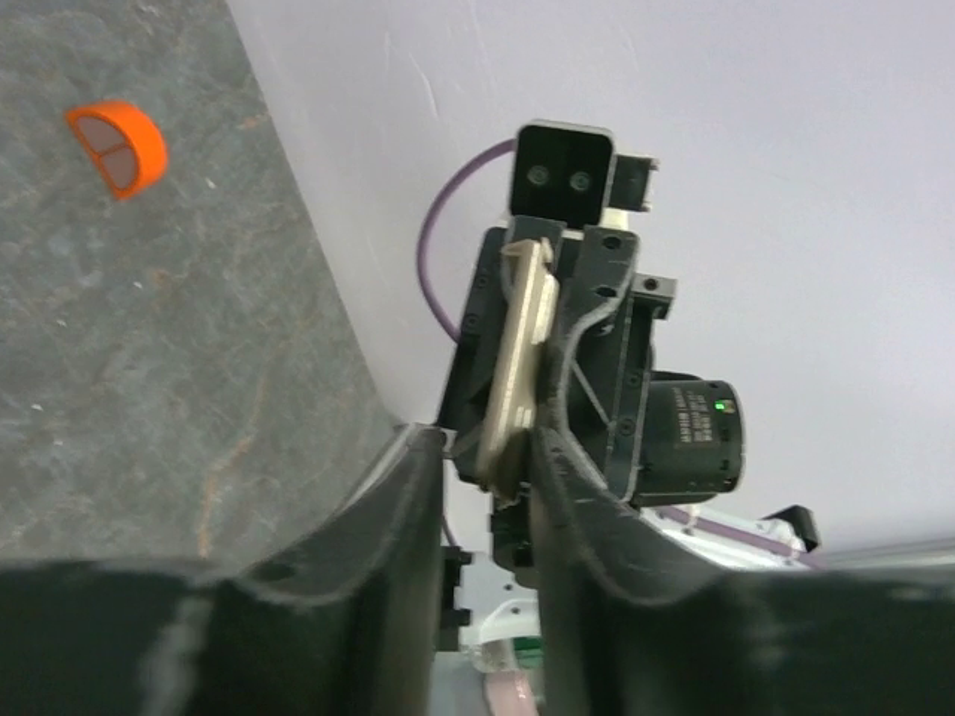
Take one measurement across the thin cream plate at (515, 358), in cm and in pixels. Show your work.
Actual size: about 5.8 cm
Edge pixels: (502, 492), (535, 240)
Size in pixels = sqrt((535 - 502)^2 + (492 - 240)^2) = 254 px
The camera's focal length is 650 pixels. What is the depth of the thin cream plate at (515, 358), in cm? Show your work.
Depth = focal length * actual size / size in pixels = 650 * 5.8 / 254 = 14.8 cm
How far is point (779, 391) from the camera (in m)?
0.730
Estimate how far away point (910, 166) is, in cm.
62.5
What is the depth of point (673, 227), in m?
0.684
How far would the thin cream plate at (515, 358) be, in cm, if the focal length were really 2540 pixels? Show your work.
Depth = focal length * actual size / size in pixels = 2540 * 5.8 / 254 = 58.0 cm
